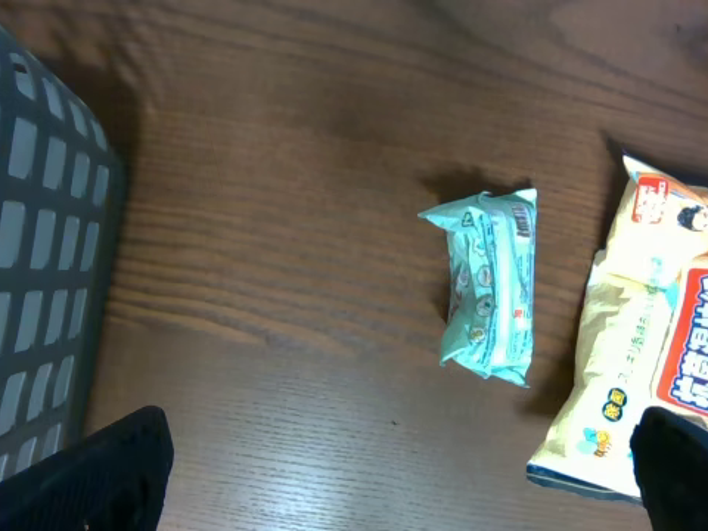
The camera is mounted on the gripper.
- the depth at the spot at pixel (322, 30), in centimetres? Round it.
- 33 centimetres
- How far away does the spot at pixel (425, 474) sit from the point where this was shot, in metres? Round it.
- 0.31 metres
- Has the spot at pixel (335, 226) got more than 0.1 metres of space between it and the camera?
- yes
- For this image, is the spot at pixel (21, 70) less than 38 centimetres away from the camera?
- yes
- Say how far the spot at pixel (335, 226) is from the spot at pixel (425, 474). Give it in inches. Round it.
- 7 inches
